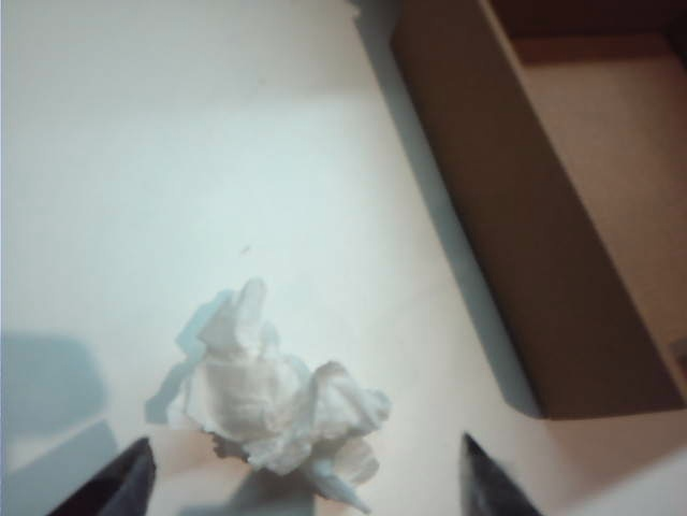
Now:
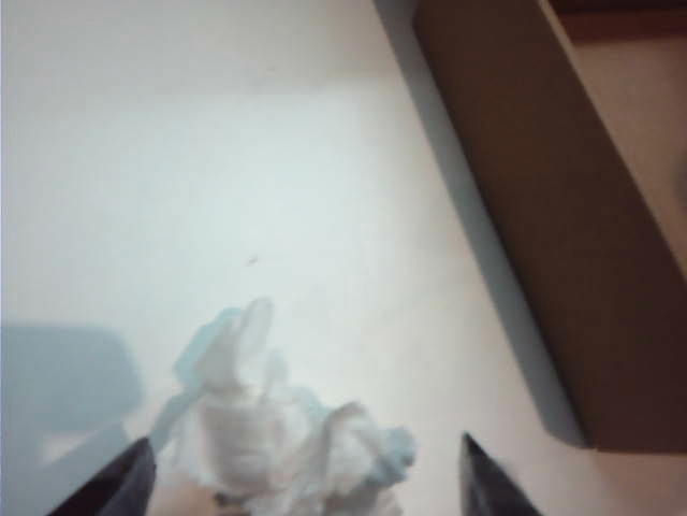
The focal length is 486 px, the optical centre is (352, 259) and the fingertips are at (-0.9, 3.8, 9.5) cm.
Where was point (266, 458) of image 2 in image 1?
[263, 407]
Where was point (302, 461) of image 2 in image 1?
[293, 411]
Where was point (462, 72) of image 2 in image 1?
[433, 90]
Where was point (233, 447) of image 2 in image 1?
[234, 398]
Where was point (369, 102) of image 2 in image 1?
[351, 114]
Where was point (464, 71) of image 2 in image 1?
[435, 89]
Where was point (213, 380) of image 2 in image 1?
[214, 344]
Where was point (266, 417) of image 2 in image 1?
[262, 373]
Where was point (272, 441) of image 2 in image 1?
[267, 393]
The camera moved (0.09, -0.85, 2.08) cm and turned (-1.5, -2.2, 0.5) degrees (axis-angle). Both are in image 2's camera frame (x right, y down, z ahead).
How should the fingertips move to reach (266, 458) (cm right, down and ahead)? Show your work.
Same point in image 1: (263, 407)
Lens distortion: small
With the camera's turn undone = (263, 407) rotated by (1.5, 2.2, -0.5) degrees = (284, 393)
Parallax in y = 393 - 458 = -65 px
Pixels from centre = 393 - 259 = 134 px
Depth = (focal length * move down - pixels from centre * move ahead) / parallax = (486 * (-0.85) - 134 * 2.08) / (-65) = (-413.1 - 278.72) / (-65) = -691.82 / (-65) = 10.6 cm
Right of the camera = (x - centre x) * depth / focal length = (266 - 352) * 10.6 / 486 = -1.9 cm
Down from the camera = (y - centre y) * depth / focal length = (458 - 259) * 10.6 / 486 = 4.3 cm
From the fingertips = (right, down, depth) - fingertips = (-1.9, 4.3, 10.6) - (-0.9, 3.8, 9.5) = (-1.0, 0.5, 1.1) cm
Between the fingers? maybe
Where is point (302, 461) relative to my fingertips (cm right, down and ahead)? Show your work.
Same point in image 1: (293, 411)
Lens distortion: small
With the camera's turn undone = (293, 411) rotated by (1.5, 2.2, -0.5) degrees = (313, 397)
Parallax in y = 397 - 461 = -64 px
Pixels from centre = 397 - 259 = 138 px
Depth = (focal length * move down - pixels from centre * move ahead) / parallax = (486 * (-0.85) - 138 * 2.08) / (-64) = (-413.1 - 287.04) / (-64) = -700.14 / (-64) = 10.9 cm
Right of the camera = (x - centre x) * depth / focal length = (302 - 352) * 10.9 / 486 = -1.1 cm
Down from the camera = (y - centre y) * depth / focal length = (461 - 259) * 10.9 / 486 = 4.5 cm
From the fingertips = (right, down, depth) - fingertips = (-1.1, 4.5, 10.9) - (-0.9, 3.8, 9.5) = (-0.2, 0.7, 1.4) cm
Between the fingers? maybe
